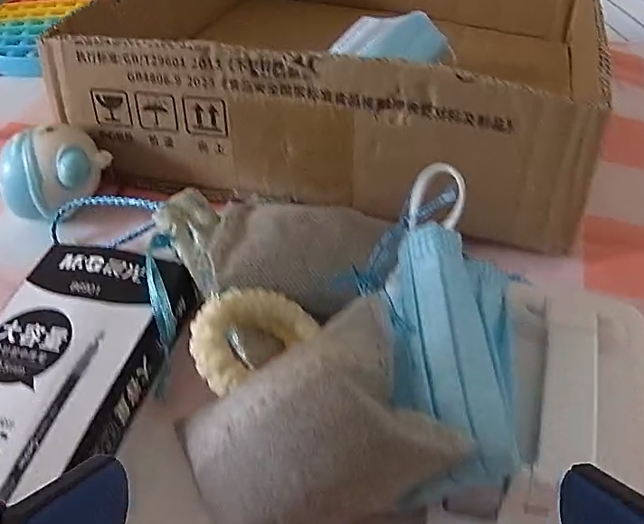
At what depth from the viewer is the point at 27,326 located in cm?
22.8

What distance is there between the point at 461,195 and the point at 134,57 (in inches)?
6.12

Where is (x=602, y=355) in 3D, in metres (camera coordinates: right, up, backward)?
(0.097, -0.031, -0.217)

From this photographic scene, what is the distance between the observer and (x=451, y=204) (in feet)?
0.733

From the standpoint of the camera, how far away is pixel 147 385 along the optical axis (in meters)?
0.228

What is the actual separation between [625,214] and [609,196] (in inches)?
0.59

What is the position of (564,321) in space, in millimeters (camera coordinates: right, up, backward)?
(85, -20, -225)

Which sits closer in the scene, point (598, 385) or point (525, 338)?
point (598, 385)

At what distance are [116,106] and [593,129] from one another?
0.680 feet

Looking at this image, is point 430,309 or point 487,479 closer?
point 487,479

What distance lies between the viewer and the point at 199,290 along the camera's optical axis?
26.2cm

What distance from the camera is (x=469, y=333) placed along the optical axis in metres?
0.187

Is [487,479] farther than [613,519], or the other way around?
[487,479]

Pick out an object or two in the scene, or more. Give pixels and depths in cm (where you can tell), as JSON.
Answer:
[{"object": "white stand", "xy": [587, 414], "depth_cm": 19.2}, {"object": "cream ring", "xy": [248, 341]}, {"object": "open cardboard box", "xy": [325, 124], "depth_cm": 27.3}]

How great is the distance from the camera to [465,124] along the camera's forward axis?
25.4 centimetres

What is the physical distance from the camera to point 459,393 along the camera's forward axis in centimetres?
17.7

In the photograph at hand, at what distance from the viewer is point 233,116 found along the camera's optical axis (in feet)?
0.932

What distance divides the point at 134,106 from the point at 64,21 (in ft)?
0.206
